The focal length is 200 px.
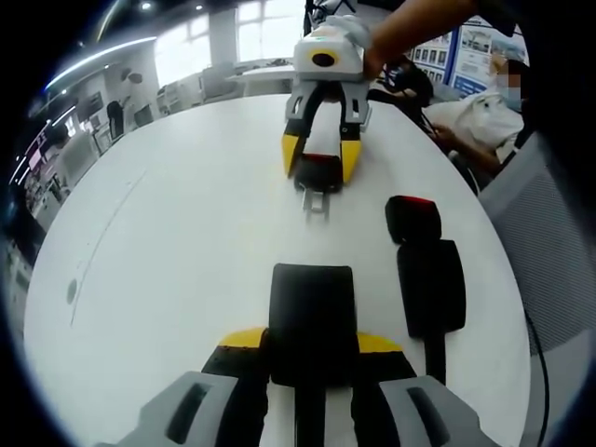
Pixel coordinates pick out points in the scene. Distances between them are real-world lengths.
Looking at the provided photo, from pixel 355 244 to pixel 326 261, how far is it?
32mm

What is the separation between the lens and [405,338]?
0.12 metres

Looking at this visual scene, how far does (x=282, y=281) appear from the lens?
11.4 centimetres

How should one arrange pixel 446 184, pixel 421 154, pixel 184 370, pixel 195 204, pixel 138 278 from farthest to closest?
1. pixel 421 154
2. pixel 446 184
3. pixel 195 204
4. pixel 138 278
5. pixel 184 370

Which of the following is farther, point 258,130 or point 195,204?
point 258,130

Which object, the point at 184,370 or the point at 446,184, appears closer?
the point at 184,370

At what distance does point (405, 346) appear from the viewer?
0.12 m

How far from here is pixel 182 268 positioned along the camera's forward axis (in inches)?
6.03

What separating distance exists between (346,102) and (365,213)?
0.13 meters

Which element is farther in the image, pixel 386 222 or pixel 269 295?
pixel 386 222

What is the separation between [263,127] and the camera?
1.095 ft

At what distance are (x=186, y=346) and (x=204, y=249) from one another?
90mm

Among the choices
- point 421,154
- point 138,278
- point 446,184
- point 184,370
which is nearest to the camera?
point 184,370

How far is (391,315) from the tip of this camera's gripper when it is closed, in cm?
6.6

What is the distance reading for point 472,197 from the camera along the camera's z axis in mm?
232

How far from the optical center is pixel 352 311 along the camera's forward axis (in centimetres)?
10.3

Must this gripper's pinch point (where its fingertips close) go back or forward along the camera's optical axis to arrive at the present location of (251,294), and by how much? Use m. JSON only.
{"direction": "forward", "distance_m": 0.028}

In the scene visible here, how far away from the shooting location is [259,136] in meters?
0.30

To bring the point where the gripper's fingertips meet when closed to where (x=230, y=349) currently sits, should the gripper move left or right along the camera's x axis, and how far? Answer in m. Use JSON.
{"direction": "left", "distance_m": 0.040}

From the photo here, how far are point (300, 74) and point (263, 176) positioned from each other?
0.463 feet

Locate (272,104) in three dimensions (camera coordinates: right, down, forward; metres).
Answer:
(-0.094, -0.374, 0.453)

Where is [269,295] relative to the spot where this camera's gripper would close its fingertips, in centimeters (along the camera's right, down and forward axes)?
(-3.1, -1.5, 2.9)

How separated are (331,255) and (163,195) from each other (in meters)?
0.24

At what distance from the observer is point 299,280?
0.11 m

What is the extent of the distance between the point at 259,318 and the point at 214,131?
0.38 meters

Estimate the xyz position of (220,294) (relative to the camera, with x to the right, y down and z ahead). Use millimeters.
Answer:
(-68, 45, 142)

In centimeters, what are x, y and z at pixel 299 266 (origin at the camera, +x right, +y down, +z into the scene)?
(-0.4, 1.8, 12.1)
